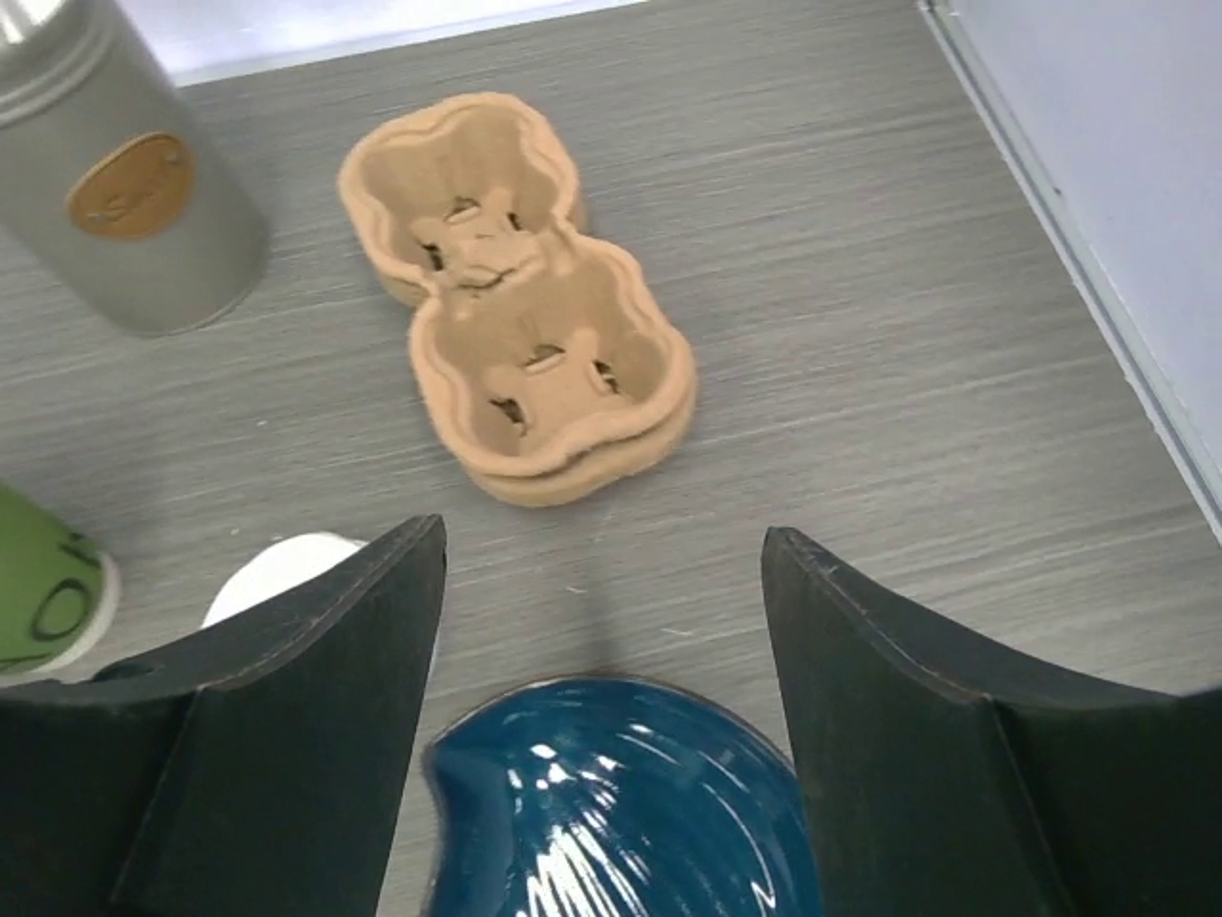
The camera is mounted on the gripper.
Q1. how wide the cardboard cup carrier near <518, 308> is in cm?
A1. I'd say 10 cm.

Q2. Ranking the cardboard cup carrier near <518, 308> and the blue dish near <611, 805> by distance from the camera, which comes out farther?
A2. The cardboard cup carrier is more distant.

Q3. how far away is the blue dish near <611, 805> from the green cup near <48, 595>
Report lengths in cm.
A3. They're about 24 cm apart.

